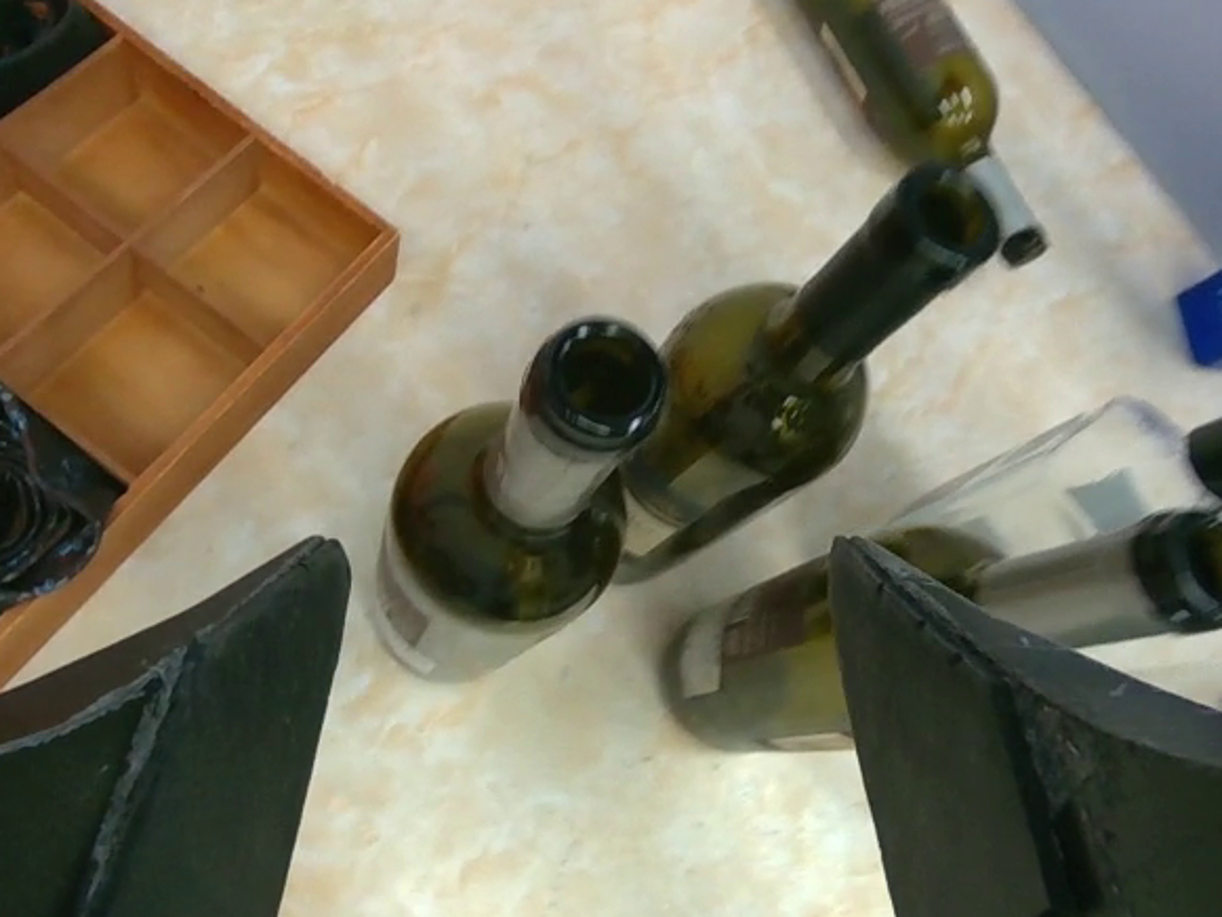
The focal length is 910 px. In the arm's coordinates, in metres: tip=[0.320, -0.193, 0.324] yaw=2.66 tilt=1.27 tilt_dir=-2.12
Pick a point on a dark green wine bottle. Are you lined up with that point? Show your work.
Dark green wine bottle: at (770, 348)
Where the gripper would land if lowered vertically: (453, 731)
Gap right in the image ≈ 0.076 m
Gap up in the image ≈ 0.096 m
Image right, in the arm's axes = (cos(yaw), sin(yaw)) = (cos(2.66), sin(2.66)) = (-0.886, 0.463)
Image up, in the arm's axes = (-sin(yaw), cos(yaw)) = (-0.463, -0.886)
Move = gap right × image right + gap up × image up = 0.076 × (-0.886, 0.463) + 0.096 × (-0.463, -0.886) = (-0.112, -0.050) m
Goal = tip + move = (0.320, -0.193) + (-0.112, -0.050) = (0.208, -0.243) m
Distance to move = √((-0.112)² + (-0.050)²) = 0.123 m
Lined up (within 0.02 m)? 0.123 ≥ 0.02, so no
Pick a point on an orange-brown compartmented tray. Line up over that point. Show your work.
Orange-brown compartmented tray: at (120, 249)
Where the gripper would land if lowered vertically: (453, 731)
Gap right in the image ≈ -0.169 m
Gap up in the image ≈ 0.204 m
Image right, in the arm's axes = (cos(yaw), sin(yaw)) = (cos(2.66), sin(2.66)) = (-0.886, 0.463)
Image up, in the arm's axes = (-sin(yaw), cos(yaw)) = (-0.463, -0.886)
Move = gap right × image right + gap up × image up = -0.169 × (-0.886, 0.463) + 0.204 × (-0.463, -0.886) = (0.055, -0.259) m
Goal = tip + move = (0.320, -0.193) + (0.055, -0.259) = (0.375, -0.452) m
Distance to move = √(0.055² + (-0.259)²) = 0.265 m
Already lined up (within 0.02 m)? 0.265 ≥ 0.02, so no
